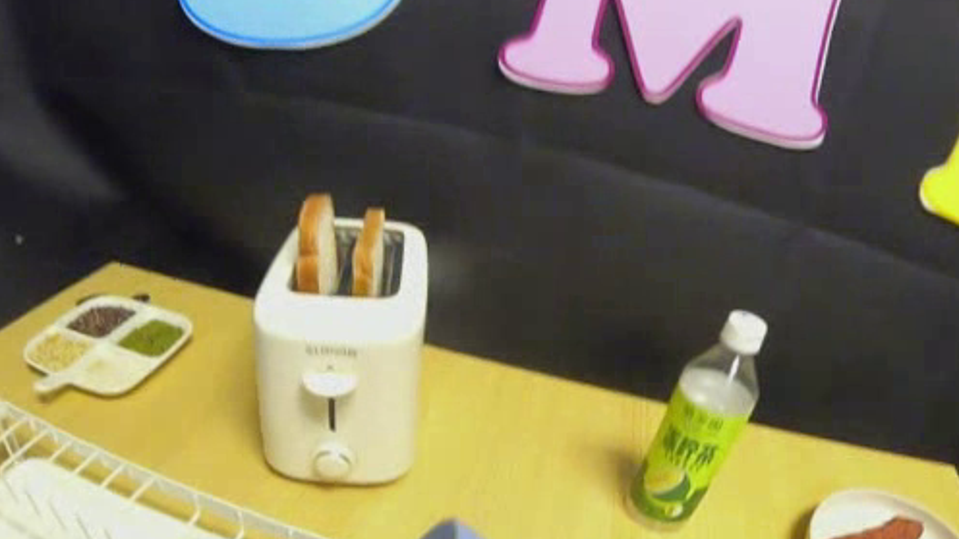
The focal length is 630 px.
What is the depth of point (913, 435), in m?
0.79
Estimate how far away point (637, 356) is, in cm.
74.6
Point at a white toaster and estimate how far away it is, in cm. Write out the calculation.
Position in the image: (341, 340)
Edge pixels: (256, 352), (420, 352)
Size in the image = 420 − 256 = 164 px
Physical size ≈ 11.5 cm
Depth = focal length × physical size ÷ size in the image = 630 × 11.5 ÷ 164 = 44.2 cm
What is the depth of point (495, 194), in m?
0.65
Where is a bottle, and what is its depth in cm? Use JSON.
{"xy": [710, 408], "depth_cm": 42.9}
